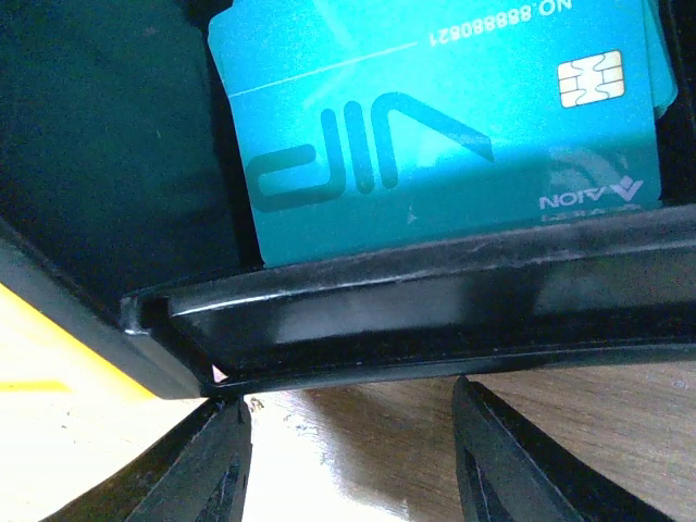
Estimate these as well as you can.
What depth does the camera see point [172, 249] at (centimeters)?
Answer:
About 7.0 cm.
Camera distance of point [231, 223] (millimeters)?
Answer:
About 91 mm.
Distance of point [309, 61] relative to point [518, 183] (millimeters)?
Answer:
About 52 mm.
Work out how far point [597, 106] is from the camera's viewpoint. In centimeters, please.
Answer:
About 8.2 cm.
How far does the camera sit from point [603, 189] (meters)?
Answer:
About 0.084 m.
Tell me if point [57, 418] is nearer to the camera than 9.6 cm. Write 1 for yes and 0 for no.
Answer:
0
